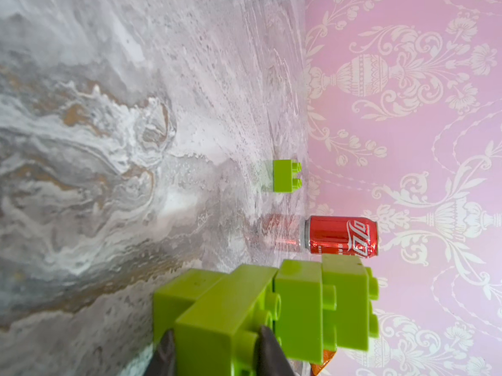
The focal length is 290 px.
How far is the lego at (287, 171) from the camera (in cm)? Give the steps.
True size: about 3.2 cm
Edge pixels: (287, 159), (287, 192)
Apparent size = 192 - 159 = 33 px
Depth = focal length * true size / apparent size = 290 * 3.2 / 33 = 28.1 cm
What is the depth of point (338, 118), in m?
0.62
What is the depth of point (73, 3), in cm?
8.0
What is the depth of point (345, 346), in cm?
12.7
